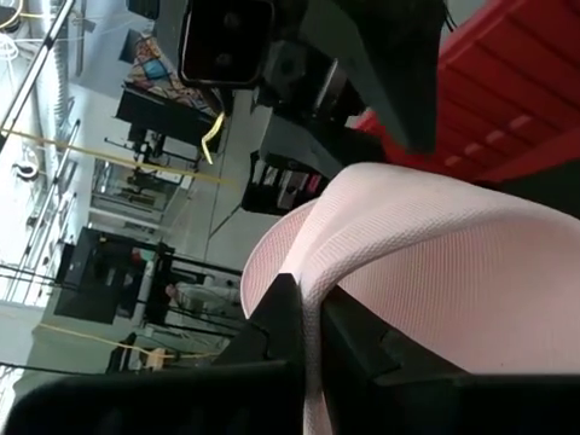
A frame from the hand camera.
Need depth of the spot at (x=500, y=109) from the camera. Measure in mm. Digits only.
447
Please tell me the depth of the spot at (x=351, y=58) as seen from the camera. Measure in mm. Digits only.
150
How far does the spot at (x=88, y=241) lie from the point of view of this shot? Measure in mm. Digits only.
2492
